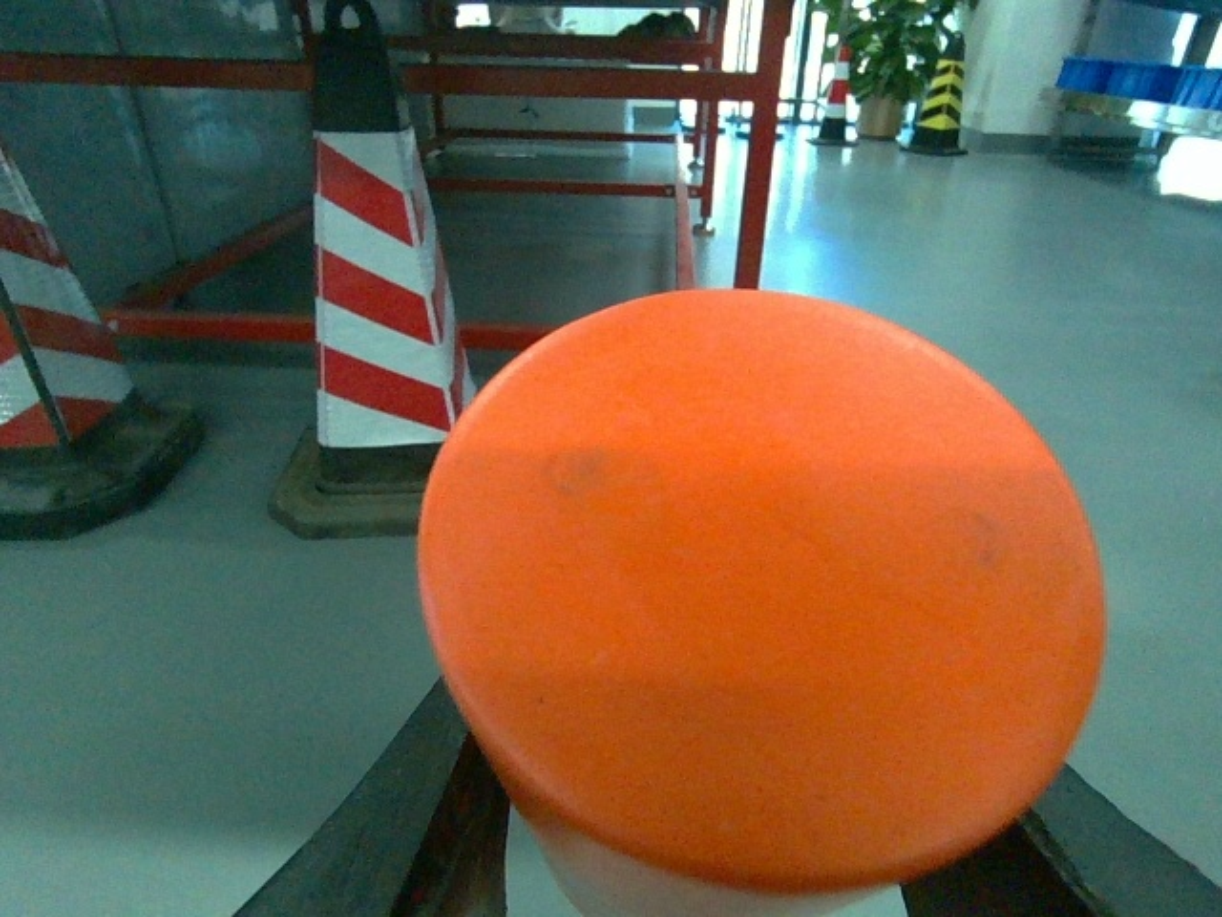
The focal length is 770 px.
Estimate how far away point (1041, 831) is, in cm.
7.0
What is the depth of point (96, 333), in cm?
115.6
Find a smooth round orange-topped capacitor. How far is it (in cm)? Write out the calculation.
Position in the image: (764, 574)
Edges: (619, 305), (907, 881)
Size in pixels = √((907 − 619)² + (881 − 305)²) = 644 px
True size ≈ 5.6 cm
Depth = focal length × true size / size in pixels = 770 × 5.6 / 644 = 6.7 cm
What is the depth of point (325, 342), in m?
1.040
